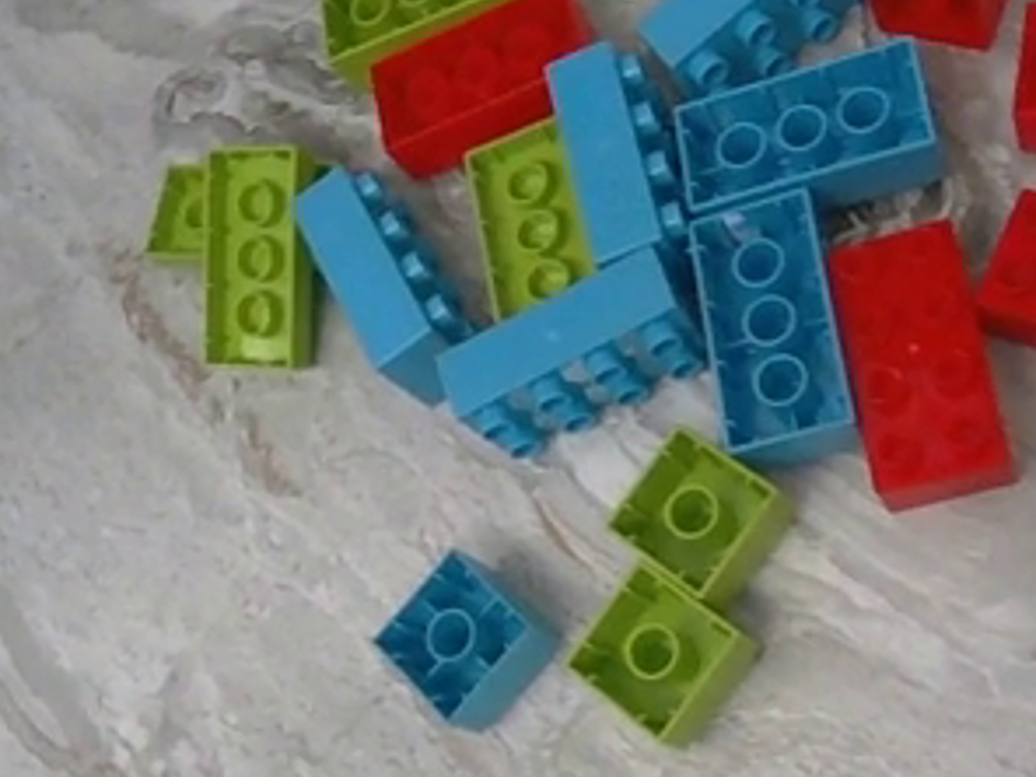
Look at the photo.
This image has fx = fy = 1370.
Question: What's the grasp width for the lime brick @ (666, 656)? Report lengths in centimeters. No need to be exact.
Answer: 4 cm.

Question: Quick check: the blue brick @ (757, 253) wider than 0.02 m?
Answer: Yep.

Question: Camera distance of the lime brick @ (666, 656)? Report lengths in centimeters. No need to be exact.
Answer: 33 cm.

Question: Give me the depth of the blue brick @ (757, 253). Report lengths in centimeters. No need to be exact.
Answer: 34 cm.

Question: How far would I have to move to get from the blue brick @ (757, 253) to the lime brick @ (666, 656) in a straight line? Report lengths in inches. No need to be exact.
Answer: 4 in.

